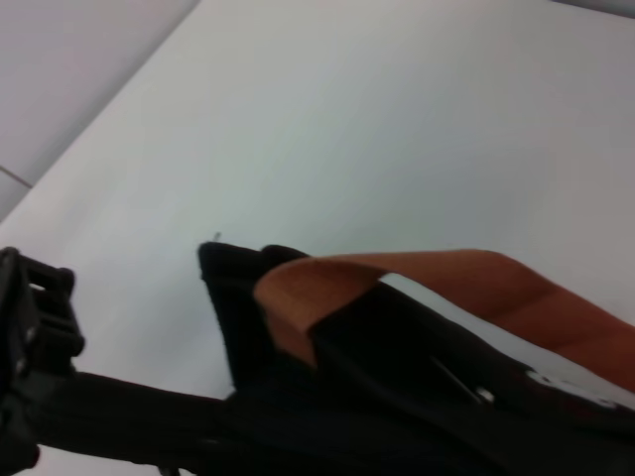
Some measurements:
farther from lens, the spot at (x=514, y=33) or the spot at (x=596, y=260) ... the spot at (x=514, y=33)
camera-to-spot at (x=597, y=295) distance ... 341 millimeters
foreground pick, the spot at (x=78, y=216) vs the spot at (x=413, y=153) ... the spot at (x=413, y=153)
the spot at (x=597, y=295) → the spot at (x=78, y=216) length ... 498 millimeters
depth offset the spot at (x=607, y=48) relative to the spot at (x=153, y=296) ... -98 millimeters
